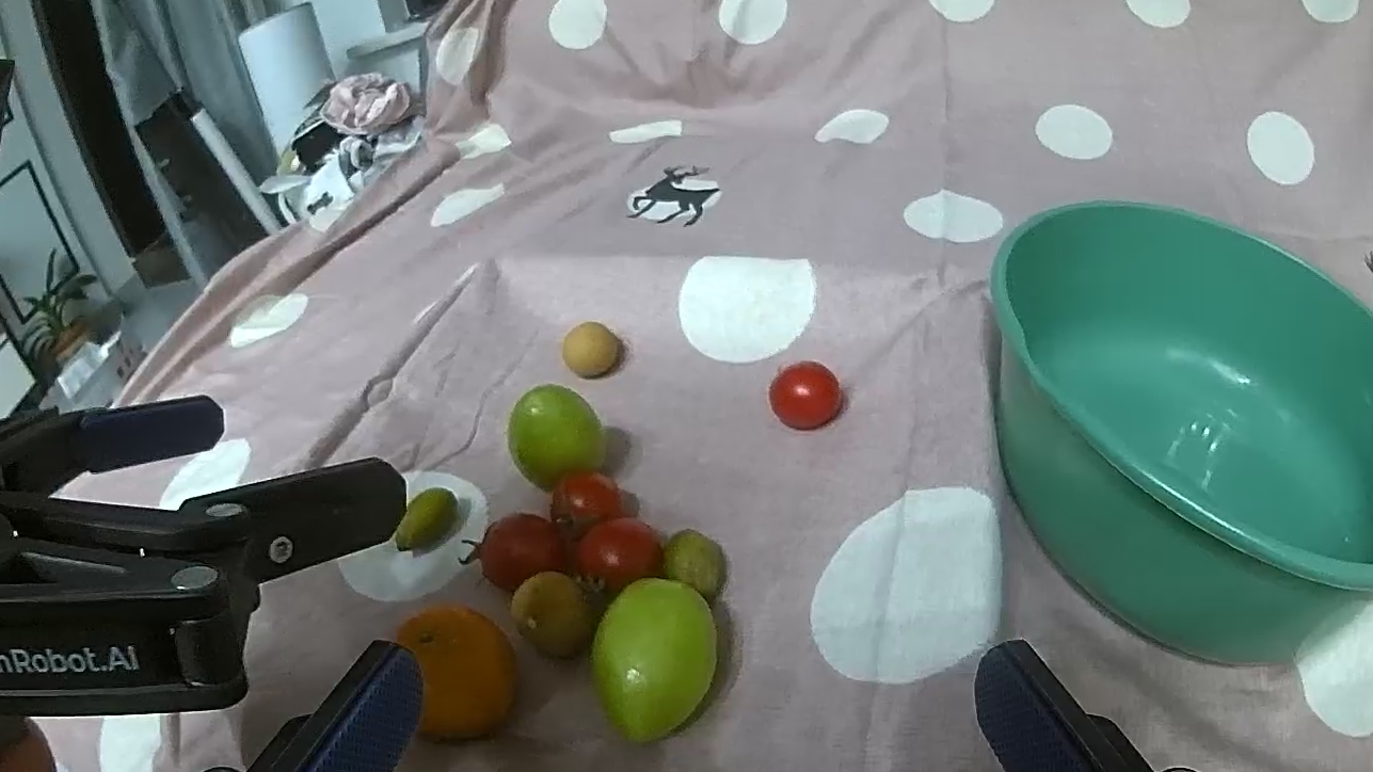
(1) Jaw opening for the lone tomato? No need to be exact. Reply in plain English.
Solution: Approximately 30 mm.
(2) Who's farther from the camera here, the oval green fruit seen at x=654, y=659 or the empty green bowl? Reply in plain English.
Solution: Looks like the empty green bowl.
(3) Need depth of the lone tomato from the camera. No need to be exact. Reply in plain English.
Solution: Its depth is about 262 mm.
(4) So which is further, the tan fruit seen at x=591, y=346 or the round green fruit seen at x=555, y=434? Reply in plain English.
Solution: The tan fruit, it's more distant.
